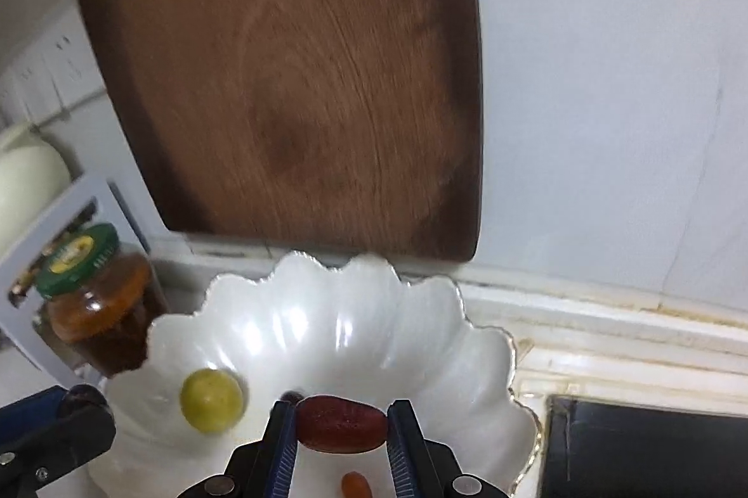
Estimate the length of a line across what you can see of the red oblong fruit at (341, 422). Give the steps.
Physical size ~ 1.8 cm
Edge pixels: (341, 398), (341, 454)
Apparent size = 454 - 398 = 56 px
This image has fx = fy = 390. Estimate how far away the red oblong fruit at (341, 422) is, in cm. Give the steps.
Depth = focal length * physical size / apparent size = 390 * 1.8 / 56 = 12.5 cm
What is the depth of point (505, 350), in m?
0.221
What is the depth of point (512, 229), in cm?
24.7
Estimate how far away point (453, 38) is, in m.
0.144
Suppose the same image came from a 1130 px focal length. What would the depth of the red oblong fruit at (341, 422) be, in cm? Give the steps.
Depth = focal length * physical size / apparent size = 1130 * 1.8 / 56 = 36.3 cm
